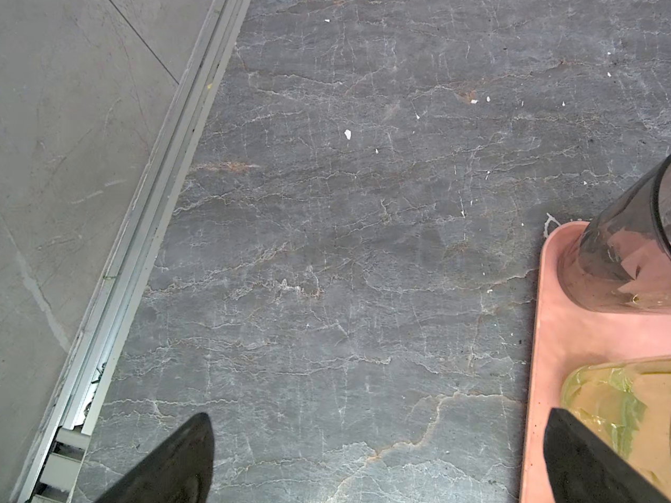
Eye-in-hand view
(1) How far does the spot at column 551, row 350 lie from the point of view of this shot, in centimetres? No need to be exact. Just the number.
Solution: 27
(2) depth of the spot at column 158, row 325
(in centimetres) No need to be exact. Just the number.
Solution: 34
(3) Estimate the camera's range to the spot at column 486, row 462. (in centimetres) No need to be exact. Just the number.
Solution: 26
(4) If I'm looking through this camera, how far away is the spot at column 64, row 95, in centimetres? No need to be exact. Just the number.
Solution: 33
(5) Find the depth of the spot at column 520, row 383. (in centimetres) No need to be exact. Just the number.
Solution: 27
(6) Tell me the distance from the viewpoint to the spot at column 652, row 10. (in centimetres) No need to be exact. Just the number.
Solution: 32
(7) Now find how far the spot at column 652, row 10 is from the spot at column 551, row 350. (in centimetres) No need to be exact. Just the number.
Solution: 35
